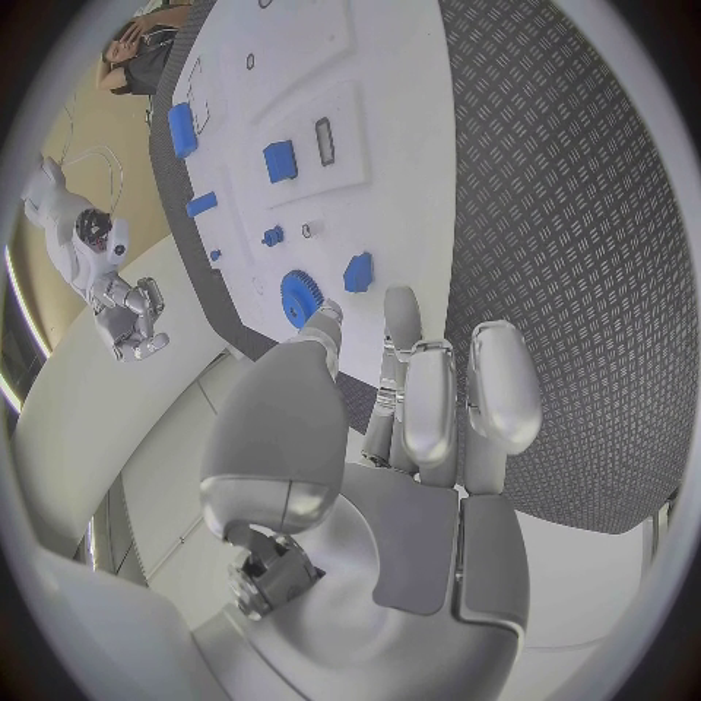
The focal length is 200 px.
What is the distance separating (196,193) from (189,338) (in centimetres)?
148.7

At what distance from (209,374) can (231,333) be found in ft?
4.029

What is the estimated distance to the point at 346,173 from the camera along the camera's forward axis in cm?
10.5

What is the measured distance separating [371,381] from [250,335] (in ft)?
1.054

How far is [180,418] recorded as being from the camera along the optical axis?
110.4 centimetres

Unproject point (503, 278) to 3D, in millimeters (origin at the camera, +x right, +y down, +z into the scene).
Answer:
(91, -38, 98)

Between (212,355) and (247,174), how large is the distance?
5.772 feet

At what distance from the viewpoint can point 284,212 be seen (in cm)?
16.0

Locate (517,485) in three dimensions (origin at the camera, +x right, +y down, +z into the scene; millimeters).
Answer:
(207, 133, 179)

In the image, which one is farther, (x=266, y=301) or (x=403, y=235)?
(x=266, y=301)

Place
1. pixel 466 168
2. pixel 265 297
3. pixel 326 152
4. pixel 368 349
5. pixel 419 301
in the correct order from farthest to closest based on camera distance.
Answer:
pixel 265 297 → pixel 368 349 → pixel 419 301 → pixel 326 152 → pixel 466 168

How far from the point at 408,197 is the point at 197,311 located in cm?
175.0

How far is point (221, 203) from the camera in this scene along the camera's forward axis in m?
0.186

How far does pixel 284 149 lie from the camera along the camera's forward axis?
105mm

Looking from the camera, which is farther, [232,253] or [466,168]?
[232,253]

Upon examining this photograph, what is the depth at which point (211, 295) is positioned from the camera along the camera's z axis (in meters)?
0.460

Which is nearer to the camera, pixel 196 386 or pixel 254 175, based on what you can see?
pixel 254 175

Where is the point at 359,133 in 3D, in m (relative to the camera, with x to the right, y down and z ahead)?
(0.004, -0.102, 0.088)

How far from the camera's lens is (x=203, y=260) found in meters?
0.363

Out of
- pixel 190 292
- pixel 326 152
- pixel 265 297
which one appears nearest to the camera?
pixel 326 152

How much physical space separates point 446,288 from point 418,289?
2.1 centimetres

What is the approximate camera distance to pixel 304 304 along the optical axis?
193 millimetres

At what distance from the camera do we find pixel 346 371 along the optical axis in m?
0.249
